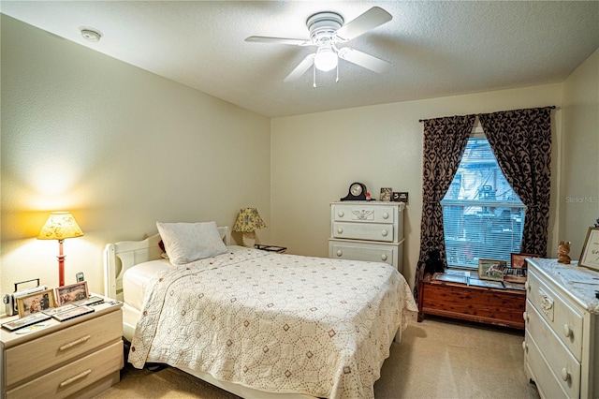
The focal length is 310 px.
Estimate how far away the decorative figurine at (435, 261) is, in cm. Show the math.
Edge pixels: (434, 249), (434, 273)
Actual size ≈ 29.3 cm
Size in pixels = 273 - 249 = 24 px
Depth = focal length * actual size / size in pixels = 310 * 29.3 / 24 = 378.5 cm
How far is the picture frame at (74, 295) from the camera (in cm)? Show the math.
Edge pixels: (55, 297), (88, 289)
Actual size ≈ 24.4 cm
Size in pixels = sqrt((88 - 55)^2 + (297 - 289)^2) = 34 px
Depth = focal length * actual size / size in pixels = 310 * 24.4 / 34 = 222.5 cm
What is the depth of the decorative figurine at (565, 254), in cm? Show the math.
Edge pixels: (564, 241), (564, 264)
Actual size ≈ 15.8 cm
Size in pixels = 264 - 241 = 23 px
Depth = focal length * actual size / size in pixels = 310 * 15.8 / 23 = 213.0 cm
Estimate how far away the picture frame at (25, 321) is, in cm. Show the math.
Edge pixels: (3, 328), (48, 314)
Actual size ≈ 28.8 cm
Size in pixels = sqrt((48 - 3)^2 + (328 - 314)^2) = 47 px
Depth = focal length * actual size / size in pixels = 310 * 28.8 / 47 = 190.0 cm
